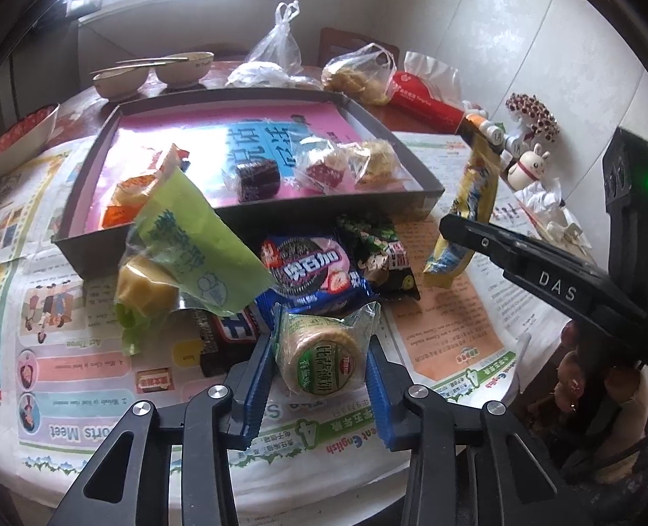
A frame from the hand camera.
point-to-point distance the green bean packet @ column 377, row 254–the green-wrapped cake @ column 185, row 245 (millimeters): 113
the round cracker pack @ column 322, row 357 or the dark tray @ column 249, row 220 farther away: dark tray
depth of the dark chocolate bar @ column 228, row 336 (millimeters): 118
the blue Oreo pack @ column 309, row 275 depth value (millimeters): 143
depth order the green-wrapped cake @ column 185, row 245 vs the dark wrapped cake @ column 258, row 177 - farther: dark wrapped cake
